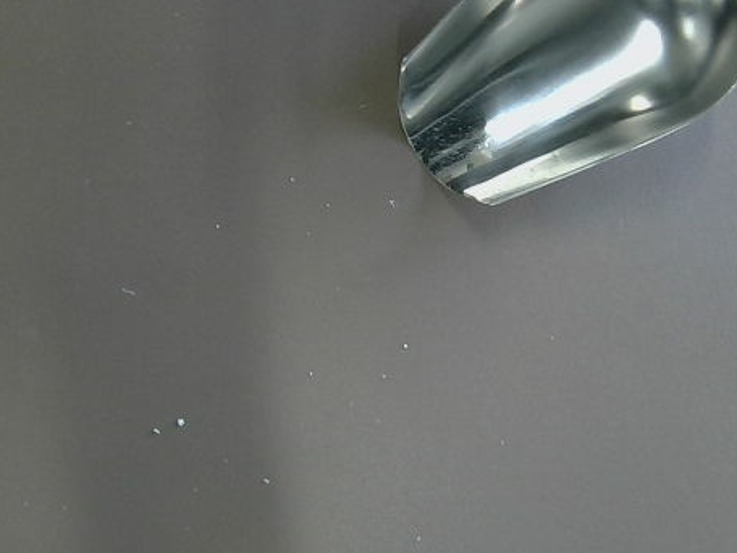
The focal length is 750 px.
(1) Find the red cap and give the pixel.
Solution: red cap not visible
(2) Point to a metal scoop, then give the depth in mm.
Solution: x=584, y=37, 291 millimeters
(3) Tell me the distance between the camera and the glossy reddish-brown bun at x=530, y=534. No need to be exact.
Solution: not in the image
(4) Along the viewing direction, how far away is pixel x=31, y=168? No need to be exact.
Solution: 324 millimeters
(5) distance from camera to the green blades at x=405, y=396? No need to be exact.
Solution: not in the image
